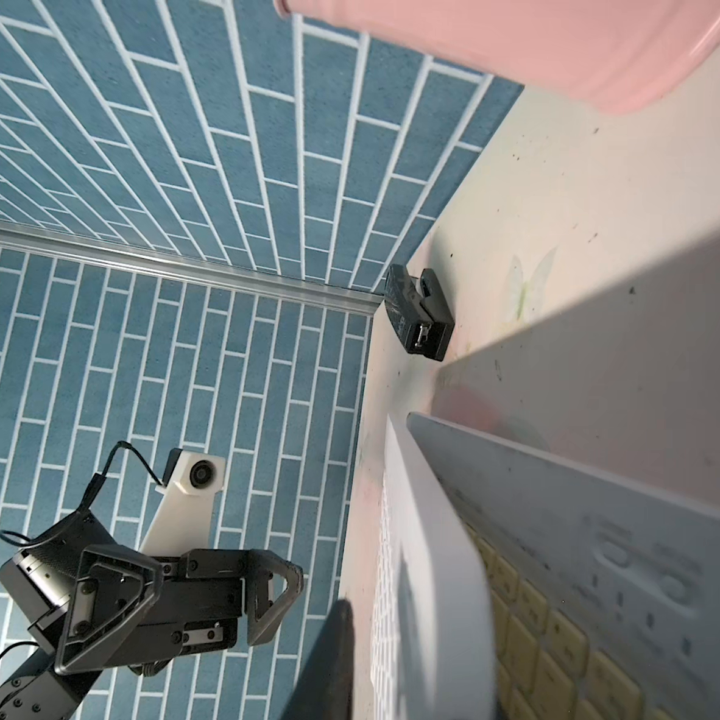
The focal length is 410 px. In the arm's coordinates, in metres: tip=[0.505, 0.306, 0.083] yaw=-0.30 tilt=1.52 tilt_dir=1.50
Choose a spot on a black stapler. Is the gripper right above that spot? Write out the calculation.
Black stapler: at (416, 310)
Where the gripper would land: (634, 643)
Gap right in the image ≈ -0.044 m
Gap up in the image ≈ 0.208 m
Image right, in the arm's axes = (cos(yaw), sin(yaw)) = (cos(-0.30), sin(-0.30)) = (0.955, -0.296)
Image up, in the arm's axes = (-sin(yaw), cos(yaw)) = (0.296, 0.955)
Move = gap right × image right + gap up × image up = -0.044 × (0.955, -0.296) + 0.208 × (0.296, 0.955) = (0.020, 0.212) m
New position = tip + move = (0.505, 0.306) + (0.020, 0.212) = (0.525, 0.518) m
Distance to move = √(0.020² + 0.212²) = 0.213 m
Lined up (within 0.02 m)? 0.213 ≥ 0.02, so no
